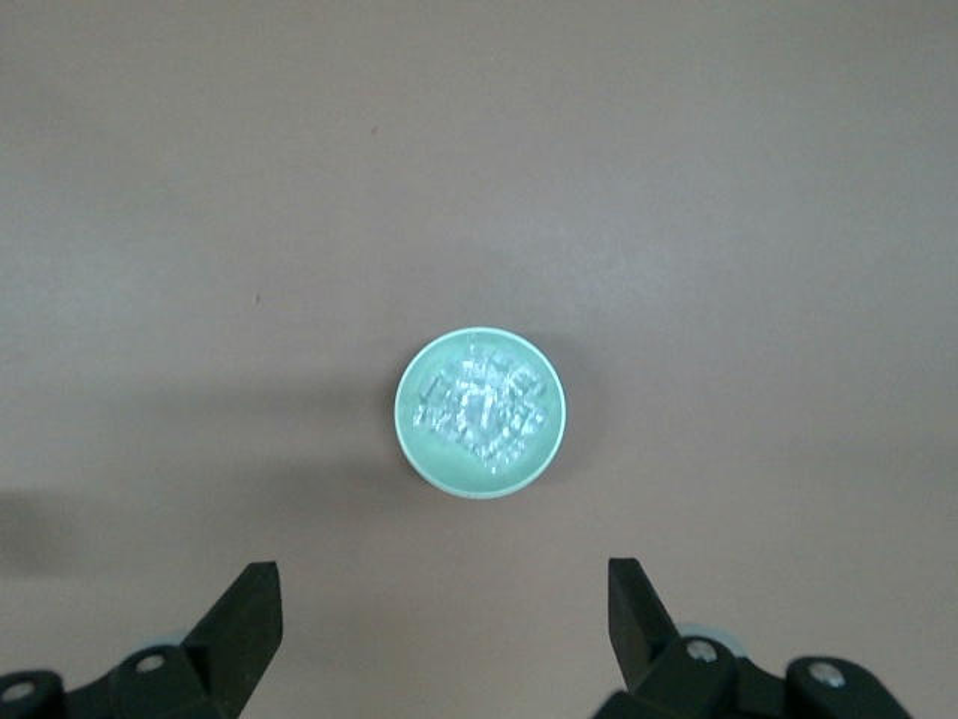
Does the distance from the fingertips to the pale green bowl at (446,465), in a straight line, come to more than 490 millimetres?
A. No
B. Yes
A.
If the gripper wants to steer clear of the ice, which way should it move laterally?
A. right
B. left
B.
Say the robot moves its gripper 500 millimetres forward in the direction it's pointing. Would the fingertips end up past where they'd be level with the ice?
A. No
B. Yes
B.
